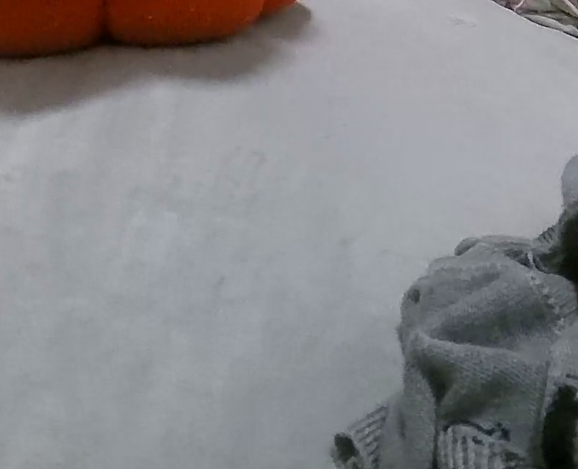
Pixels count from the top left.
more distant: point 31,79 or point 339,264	Point 31,79.
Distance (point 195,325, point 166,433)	4.2 cm.
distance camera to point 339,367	17.4 cm.
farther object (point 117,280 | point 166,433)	Point 117,280.
